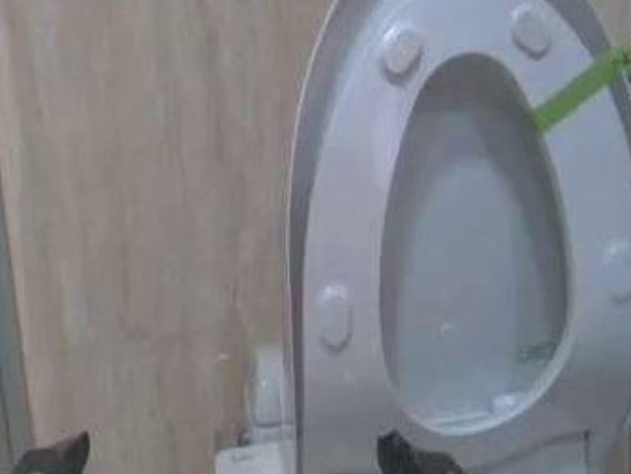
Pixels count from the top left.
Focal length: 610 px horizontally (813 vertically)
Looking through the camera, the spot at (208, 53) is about 37.5 in away.
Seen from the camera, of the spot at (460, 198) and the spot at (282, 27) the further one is the spot at (282, 27).
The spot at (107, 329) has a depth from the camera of 37.7 in.
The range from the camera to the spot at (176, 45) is 37.0 in.
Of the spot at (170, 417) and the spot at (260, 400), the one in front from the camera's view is the spot at (260, 400).
